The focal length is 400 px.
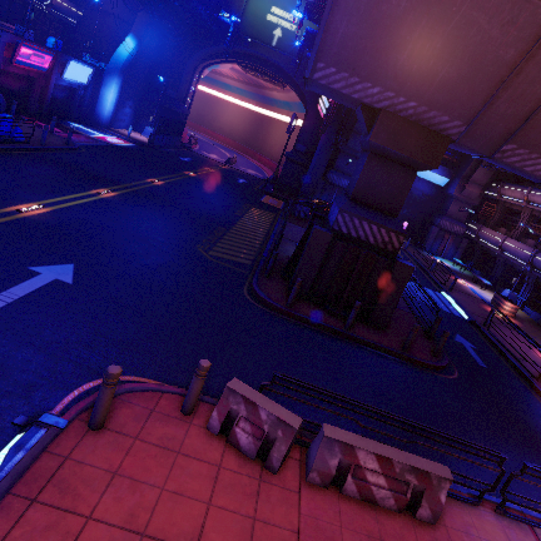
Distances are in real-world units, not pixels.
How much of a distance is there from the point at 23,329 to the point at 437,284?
82.3 ft

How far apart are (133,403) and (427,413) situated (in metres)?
7.77

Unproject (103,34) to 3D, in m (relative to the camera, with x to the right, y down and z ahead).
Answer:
(-15.83, -22.74, 38.41)

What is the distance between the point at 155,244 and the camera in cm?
1541

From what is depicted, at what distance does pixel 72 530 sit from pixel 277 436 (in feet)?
10.1

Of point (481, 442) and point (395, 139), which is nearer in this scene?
point (481, 442)

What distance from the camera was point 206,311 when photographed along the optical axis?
39.4ft

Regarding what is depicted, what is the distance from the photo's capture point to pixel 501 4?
9402 mm

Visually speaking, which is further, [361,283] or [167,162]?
[167,162]

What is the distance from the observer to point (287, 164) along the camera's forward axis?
136 ft

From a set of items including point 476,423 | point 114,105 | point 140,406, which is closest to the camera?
point 140,406

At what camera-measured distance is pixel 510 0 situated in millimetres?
9258

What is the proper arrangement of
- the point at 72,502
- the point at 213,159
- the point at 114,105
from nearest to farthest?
the point at 72,502, the point at 114,105, the point at 213,159

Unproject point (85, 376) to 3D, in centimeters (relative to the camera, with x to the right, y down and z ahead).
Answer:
(-338, 192, 805)

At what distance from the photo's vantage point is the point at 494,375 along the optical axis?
15.5m

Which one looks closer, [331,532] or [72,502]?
[72,502]

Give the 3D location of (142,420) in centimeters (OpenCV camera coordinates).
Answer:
(-211, 248, 726)

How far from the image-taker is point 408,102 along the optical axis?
41.7 feet

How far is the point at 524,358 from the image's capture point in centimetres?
1720

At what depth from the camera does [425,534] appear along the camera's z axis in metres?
7.01

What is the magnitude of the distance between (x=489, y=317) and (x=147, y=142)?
32328 mm

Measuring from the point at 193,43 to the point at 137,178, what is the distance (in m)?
23.1

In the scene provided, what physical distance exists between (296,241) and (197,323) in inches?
513
